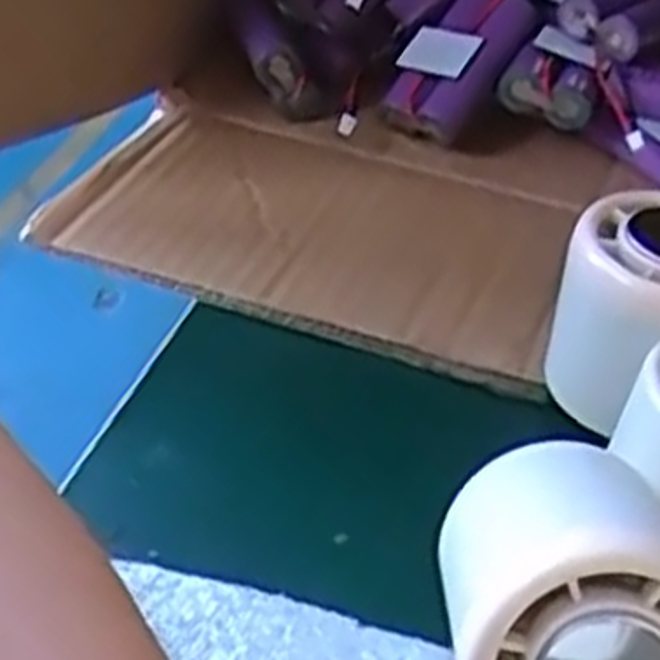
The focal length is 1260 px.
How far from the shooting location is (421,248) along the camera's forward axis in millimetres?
430

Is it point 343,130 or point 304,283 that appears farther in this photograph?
point 343,130

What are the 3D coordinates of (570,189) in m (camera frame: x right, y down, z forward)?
(0.090, -0.052, 0.466)

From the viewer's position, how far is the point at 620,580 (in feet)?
0.826

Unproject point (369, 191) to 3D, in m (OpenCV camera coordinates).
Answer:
(0.014, -0.051, 0.462)

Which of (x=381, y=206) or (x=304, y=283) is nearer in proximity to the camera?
(x=304, y=283)

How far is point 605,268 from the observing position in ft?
1.089

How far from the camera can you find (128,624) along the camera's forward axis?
0.250 meters

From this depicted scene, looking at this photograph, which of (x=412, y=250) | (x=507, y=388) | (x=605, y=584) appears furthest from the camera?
(x=412, y=250)

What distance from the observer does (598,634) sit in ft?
0.886

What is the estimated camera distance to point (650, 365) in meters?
0.309

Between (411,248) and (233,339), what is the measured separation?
7.1 centimetres

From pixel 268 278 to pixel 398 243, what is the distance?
52 millimetres

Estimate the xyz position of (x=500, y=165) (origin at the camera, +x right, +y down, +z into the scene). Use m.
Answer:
(0.065, -0.064, 0.481)

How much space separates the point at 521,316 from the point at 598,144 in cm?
10.8

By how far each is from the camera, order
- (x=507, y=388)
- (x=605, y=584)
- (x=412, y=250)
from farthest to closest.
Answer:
(x=412, y=250) → (x=507, y=388) → (x=605, y=584)

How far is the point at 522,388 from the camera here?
37.9 centimetres

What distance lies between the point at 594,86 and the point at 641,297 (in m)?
0.167

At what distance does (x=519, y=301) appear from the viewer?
1.331 feet

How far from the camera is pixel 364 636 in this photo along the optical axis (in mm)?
299

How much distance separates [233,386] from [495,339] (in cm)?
8.1

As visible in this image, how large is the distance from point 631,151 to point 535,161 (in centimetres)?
4.1

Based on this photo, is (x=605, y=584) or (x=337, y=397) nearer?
(x=605, y=584)
